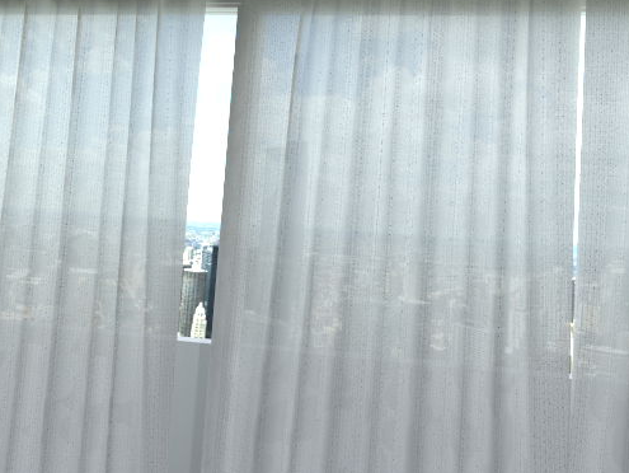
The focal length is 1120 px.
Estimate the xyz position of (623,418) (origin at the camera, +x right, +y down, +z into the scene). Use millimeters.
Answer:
(904, 530, 3408)

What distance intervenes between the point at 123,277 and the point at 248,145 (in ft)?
2.07

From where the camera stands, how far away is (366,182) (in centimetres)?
365

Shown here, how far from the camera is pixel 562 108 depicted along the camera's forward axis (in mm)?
3515

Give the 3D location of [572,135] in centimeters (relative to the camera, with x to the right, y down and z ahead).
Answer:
(80, -32, 352)

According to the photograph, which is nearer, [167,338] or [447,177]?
[447,177]

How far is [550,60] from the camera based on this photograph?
3.55m

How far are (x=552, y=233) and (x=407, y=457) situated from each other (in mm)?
827

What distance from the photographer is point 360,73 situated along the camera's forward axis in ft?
12.0

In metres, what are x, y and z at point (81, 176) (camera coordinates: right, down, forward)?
(-0.83, -0.22, 3.97)

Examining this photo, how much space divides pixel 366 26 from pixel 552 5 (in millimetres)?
594

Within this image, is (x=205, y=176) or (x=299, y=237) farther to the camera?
(x=205, y=176)

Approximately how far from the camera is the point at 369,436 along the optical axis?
3.62 metres

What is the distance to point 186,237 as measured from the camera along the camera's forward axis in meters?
3.99

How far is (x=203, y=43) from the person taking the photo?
4010 millimetres

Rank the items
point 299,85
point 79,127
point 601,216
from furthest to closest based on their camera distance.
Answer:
point 79,127 > point 299,85 > point 601,216

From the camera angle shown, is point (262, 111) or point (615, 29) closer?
point (615, 29)

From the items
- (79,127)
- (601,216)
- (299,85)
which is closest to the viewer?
(601,216)

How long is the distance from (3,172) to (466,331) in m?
1.80

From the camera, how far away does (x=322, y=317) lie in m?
3.72

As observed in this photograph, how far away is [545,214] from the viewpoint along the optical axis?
3544mm

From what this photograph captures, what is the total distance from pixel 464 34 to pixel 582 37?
1.35 feet

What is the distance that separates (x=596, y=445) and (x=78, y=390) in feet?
5.74
